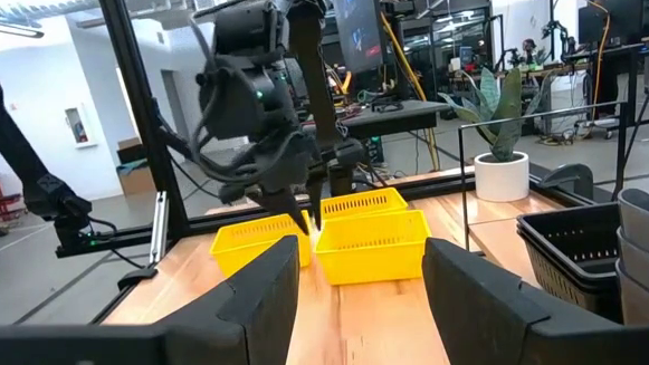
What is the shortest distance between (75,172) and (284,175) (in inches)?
206.19

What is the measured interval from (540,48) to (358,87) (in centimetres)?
320.9

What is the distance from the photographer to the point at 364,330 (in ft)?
1.286

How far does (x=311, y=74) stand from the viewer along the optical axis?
612 mm

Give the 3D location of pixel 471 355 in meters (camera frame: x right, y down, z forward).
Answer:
(0.032, 0.037, 0.077)

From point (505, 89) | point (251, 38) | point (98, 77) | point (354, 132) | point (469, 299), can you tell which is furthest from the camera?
point (98, 77)

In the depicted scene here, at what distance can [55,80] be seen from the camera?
4432mm

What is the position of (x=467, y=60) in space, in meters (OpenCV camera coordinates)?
(1.616, -1.374, 4.046)

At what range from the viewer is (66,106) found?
4.491 meters

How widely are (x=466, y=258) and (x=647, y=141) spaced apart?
431.2cm

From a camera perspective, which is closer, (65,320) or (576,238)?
(576,238)

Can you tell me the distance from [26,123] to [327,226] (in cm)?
531.4

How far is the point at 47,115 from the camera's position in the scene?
446.2cm

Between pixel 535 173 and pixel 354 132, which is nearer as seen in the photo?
pixel 535 173

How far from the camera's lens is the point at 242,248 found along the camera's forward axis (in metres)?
0.531

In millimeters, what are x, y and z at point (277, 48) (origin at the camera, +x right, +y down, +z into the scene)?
(-49, -142, 386)

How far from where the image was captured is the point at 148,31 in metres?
4.381

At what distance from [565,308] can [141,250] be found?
86.0 centimetres

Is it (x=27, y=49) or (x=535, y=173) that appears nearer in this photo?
(x=535, y=173)

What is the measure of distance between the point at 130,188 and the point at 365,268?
4722 mm

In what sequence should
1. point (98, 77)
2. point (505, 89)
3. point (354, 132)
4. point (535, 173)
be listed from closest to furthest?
point (505, 89)
point (535, 173)
point (354, 132)
point (98, 77)

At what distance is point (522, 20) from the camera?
3.770 m

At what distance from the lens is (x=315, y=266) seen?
554 mm
